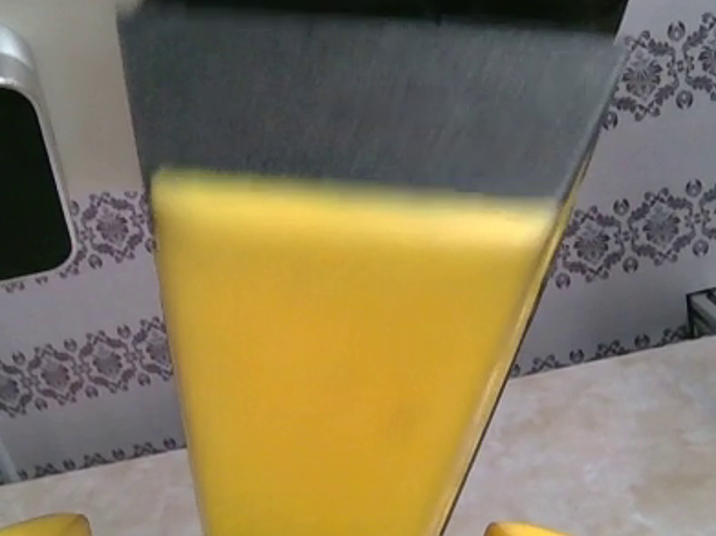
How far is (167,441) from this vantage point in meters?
0.73

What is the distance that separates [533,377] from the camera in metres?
0.62

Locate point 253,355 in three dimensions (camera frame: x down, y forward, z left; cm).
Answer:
(0.7, 5.8, 0.9)

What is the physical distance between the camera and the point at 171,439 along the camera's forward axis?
0.73 meters

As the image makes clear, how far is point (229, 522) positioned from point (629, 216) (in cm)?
64.1

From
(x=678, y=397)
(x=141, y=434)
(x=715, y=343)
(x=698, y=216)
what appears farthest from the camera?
(x=141, y=434)

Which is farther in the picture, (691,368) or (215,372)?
(691,368)

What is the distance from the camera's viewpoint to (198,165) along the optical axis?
6.1 cm

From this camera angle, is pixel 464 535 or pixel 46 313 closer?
pixel 464 535

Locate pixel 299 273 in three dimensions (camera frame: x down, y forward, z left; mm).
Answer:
(0, 57, 5)

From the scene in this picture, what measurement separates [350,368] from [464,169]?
19 mm

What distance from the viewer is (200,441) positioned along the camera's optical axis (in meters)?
0.06

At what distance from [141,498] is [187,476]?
0.04 m

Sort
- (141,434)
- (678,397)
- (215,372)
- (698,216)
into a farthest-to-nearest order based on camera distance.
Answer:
(141,434), (698,216), (678,397), (215,372)

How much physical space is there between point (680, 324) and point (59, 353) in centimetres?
59.4

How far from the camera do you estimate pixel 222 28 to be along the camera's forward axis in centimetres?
7.7

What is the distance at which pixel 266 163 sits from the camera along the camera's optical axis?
0.202 ft

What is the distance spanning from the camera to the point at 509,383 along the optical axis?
615 millimetres

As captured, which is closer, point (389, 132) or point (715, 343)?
point (389, 132)

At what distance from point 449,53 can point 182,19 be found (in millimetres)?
29

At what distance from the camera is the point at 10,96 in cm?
11.2

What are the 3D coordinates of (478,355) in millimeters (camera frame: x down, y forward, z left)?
(7, 59, -10)
